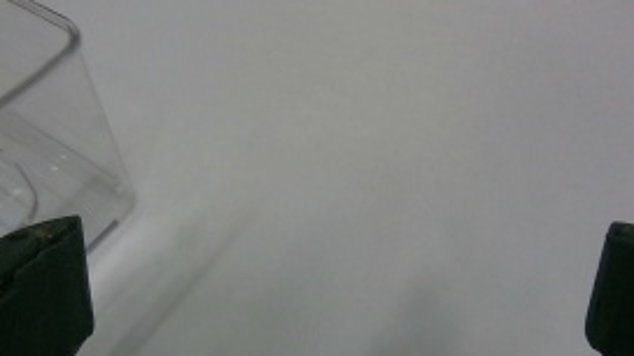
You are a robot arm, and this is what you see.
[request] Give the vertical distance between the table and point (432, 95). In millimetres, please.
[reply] 0 millimeters
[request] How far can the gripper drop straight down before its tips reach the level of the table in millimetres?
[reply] 68 millimeters
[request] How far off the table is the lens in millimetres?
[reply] 168 millimeters
